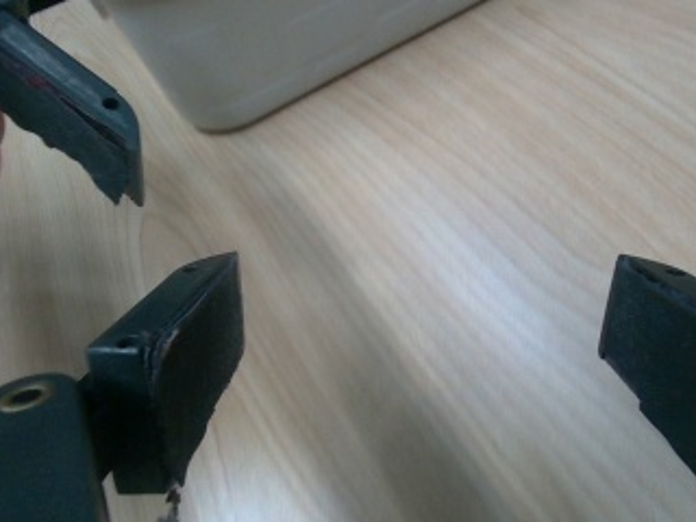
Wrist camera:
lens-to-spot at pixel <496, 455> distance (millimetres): 130
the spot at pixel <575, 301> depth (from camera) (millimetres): 151
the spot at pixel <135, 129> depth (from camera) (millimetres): 101
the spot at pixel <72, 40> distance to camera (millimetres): 331
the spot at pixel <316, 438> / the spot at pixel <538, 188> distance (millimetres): 123
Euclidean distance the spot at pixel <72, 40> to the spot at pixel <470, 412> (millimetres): 354
